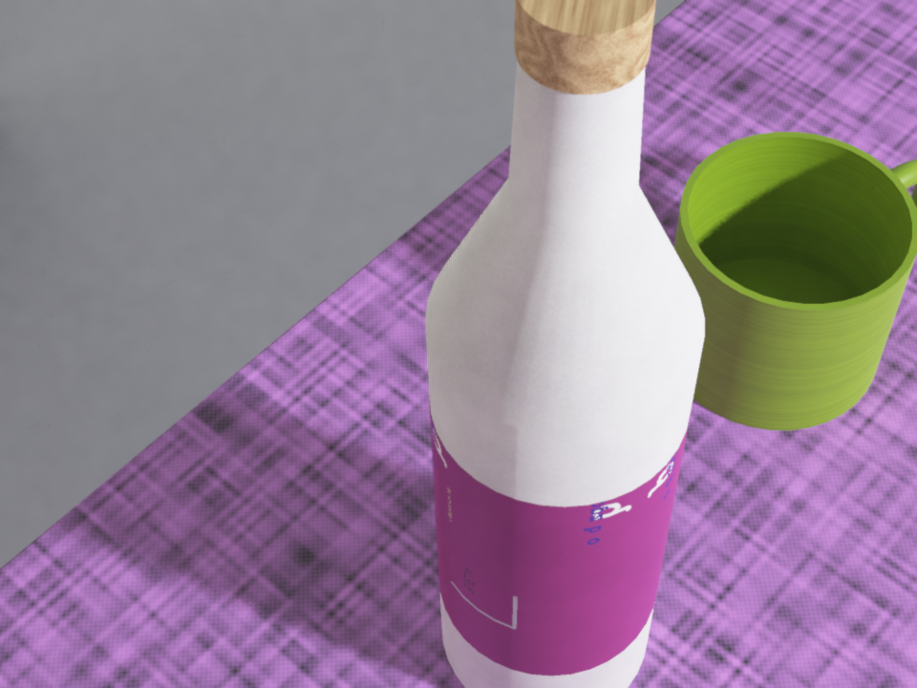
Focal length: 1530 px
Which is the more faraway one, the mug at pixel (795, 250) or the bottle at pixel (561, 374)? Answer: The mug
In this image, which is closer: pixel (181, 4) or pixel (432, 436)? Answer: Pixel (432, 436)
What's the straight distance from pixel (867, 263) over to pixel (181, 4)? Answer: 62.8 in
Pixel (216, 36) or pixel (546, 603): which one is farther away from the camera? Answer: Pixel (216, 36)
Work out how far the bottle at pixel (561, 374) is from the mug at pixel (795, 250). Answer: 11.8 in
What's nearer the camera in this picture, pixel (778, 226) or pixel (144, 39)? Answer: Pixel (778, 226)
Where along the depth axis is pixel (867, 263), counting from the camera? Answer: 24.8 in
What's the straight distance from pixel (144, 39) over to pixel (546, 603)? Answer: 66.5 in
